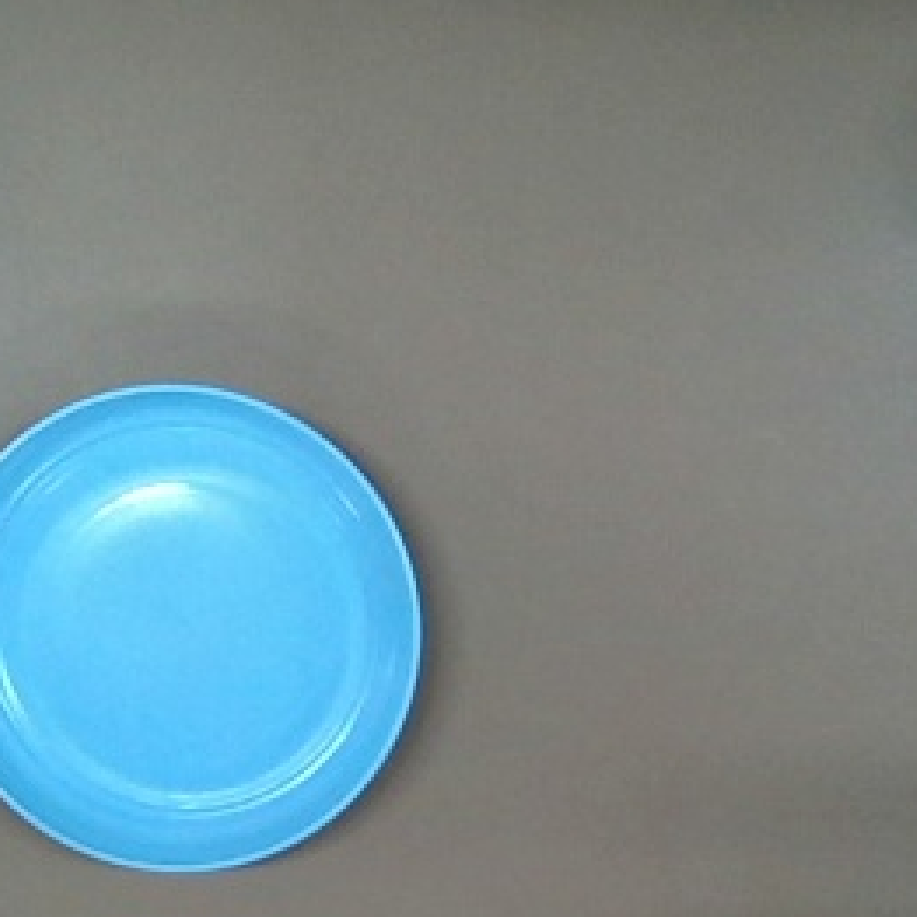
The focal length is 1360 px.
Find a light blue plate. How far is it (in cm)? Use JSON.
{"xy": [173, 607], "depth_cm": 56.5}
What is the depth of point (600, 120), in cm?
55.0
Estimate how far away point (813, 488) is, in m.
0.57
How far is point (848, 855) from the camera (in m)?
0.59
